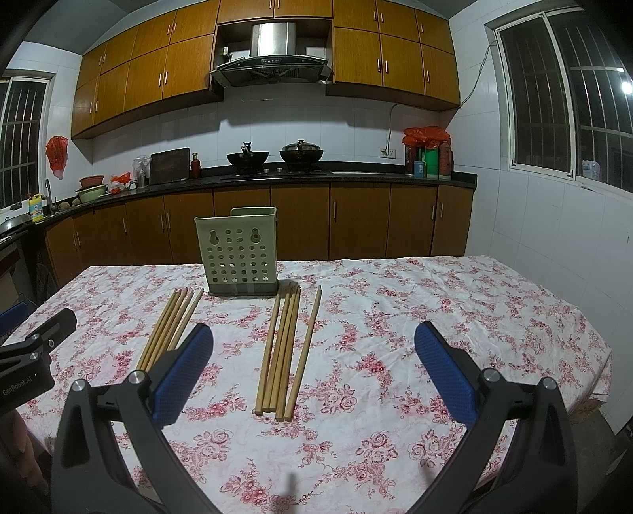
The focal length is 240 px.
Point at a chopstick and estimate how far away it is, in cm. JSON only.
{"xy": [277, 299], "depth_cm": 39.7}
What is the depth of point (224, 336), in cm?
30.9
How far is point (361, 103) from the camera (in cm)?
182.1
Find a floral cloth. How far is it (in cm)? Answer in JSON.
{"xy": [372, 432], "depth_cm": 18.0}
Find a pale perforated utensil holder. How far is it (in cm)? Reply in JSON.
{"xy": [238, 245], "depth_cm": 38.2}
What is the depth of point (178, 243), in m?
1.539
